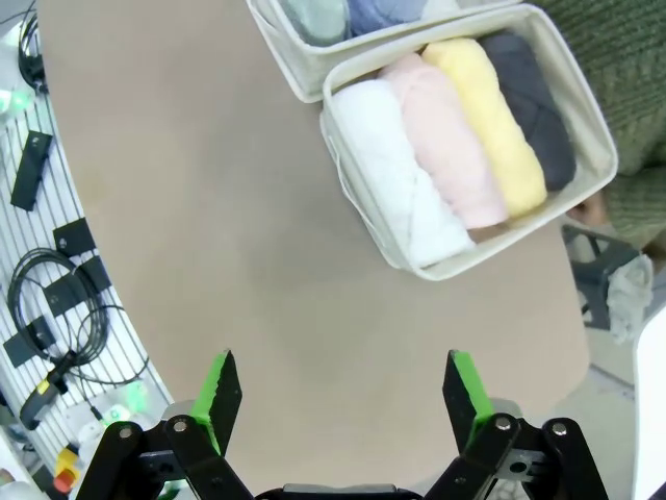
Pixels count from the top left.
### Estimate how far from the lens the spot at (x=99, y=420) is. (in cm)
55.5cm

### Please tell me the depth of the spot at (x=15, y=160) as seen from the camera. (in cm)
53.0cm

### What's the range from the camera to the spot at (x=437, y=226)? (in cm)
36.9cm

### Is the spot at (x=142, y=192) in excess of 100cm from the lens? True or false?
false

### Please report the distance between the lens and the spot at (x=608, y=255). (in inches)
42.8in

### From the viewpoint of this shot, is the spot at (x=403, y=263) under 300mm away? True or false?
false

